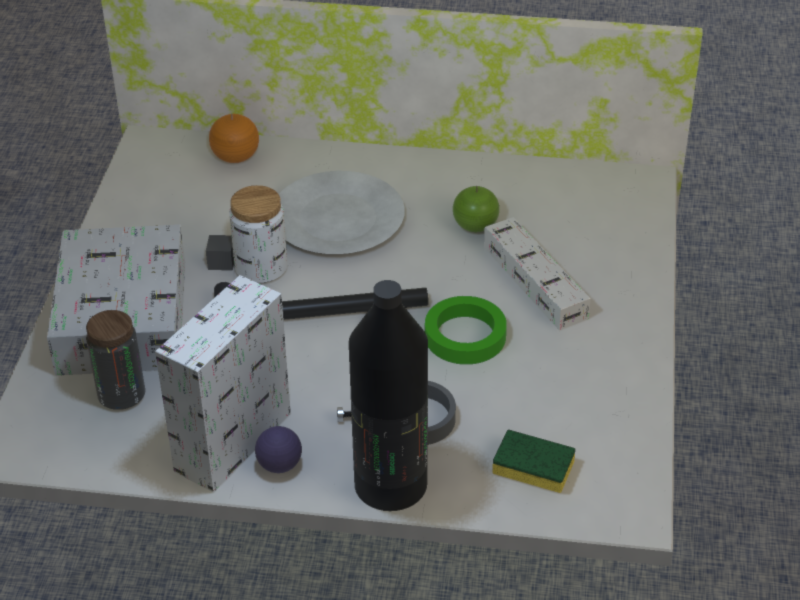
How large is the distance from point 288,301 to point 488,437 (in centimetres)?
34.5

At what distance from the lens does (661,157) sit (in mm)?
2319

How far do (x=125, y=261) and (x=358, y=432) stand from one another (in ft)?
1.588

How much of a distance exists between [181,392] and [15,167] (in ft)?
6.389

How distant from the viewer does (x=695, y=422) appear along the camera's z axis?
293.7cm

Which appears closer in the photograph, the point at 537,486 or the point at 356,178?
the point at 537,486

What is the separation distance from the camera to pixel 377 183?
2280 millimetres

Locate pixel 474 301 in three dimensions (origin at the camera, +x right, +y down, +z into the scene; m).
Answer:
(0.100, 0.002, 2.068)

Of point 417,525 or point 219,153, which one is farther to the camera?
point 219,153

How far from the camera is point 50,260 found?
3308 mm

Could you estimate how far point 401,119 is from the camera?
2339 mm

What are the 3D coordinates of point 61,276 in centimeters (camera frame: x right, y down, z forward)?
(-44.7, -3.1, 204.4)

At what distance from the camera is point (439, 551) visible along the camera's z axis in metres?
2.710

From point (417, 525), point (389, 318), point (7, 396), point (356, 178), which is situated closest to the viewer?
point (389, 318)

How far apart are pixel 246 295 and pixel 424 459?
0.283m

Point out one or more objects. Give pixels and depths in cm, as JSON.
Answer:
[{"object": "box", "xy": [537, 273], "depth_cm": 208.8}, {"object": "plate", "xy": [340, 212], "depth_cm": 224.5}]

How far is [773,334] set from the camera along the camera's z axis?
10.227 ft

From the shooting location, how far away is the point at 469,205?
2.174 metres
